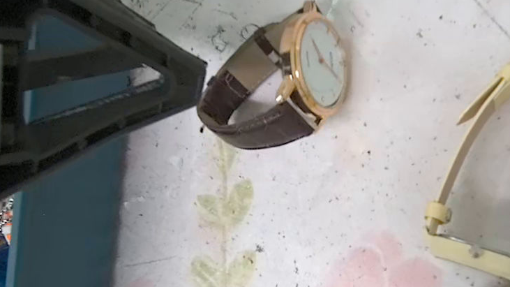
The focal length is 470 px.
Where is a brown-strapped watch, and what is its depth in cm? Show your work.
Location: (296, 47)
Edge pixels: (224, 139), (336, 32)
Span in pixels = sqrt((336 - 224)^2 + (139 - 32)^2) = 155 px
Physical span: about 6.6 cm
Depth = focal length * physical span / span in pixels = 470 * 6.6 / 155 = 20.0 cm
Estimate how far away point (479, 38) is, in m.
0.190
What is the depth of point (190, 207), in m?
0.249
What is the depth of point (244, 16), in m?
0.239
